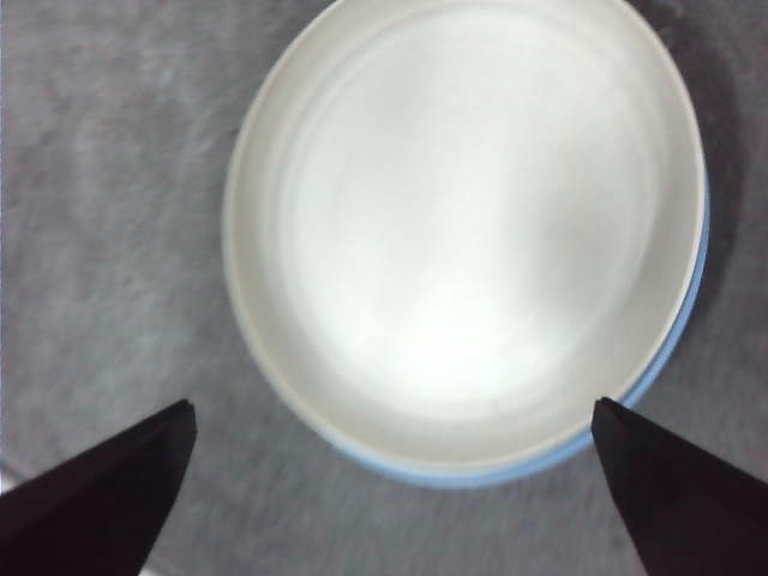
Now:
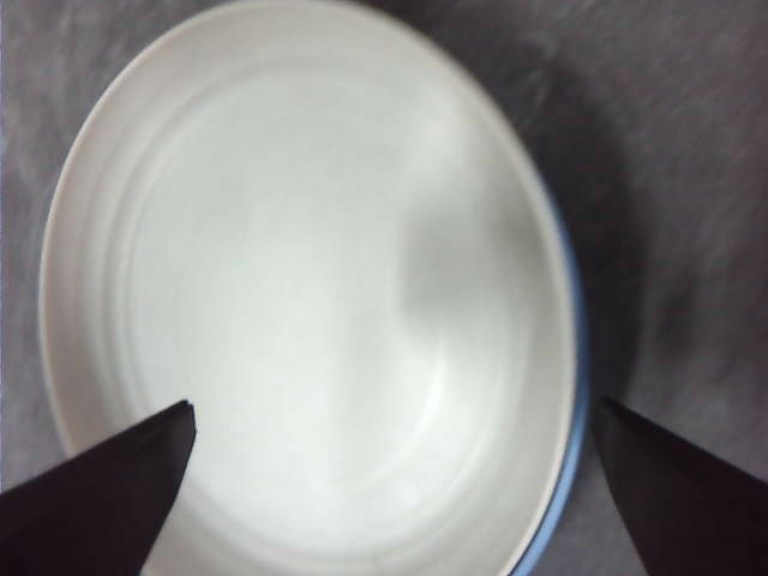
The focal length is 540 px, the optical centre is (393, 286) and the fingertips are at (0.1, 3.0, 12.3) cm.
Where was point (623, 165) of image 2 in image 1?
[734, 97]
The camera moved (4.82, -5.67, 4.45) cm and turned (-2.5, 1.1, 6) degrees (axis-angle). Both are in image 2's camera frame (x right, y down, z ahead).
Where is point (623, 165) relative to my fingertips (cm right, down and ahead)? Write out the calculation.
Match in image 1: (734, 97)
Lens distortion: small
Without the rotation = (734, 97) rotated by (2.5, -1.1, -6) degrees = (703, 38)
Disparity in y = 38 − 165 = -127 px
Pixels from centre = 38 − 286 = -248 px
Depth = (focal length × move down − pixels from centre × move ahead) / disparity = (540 × (-5.67) − (-248) × 4.45) / (-127) = (-3061.8 − (-1103.6)) / (-127) = -1958.2 / (-127) = 15.4 cm
Right of the camera = (x − centre x) × depth / focal length = (623 − 393) × 15.4 / 540 = 6.6 cm
Down from the camera = (y − centre y) × depth / focal length = (165 − 286) × 15.4 / 540 = -3.5 cm
From the fingertips = (right, down, depth) − fingertips = (6.6, -3.5, 15.4) − (0.1, 3.0, 12.3) = (6.5, -6.5, 3.1) cm
Is that point where the fingertips would close? no
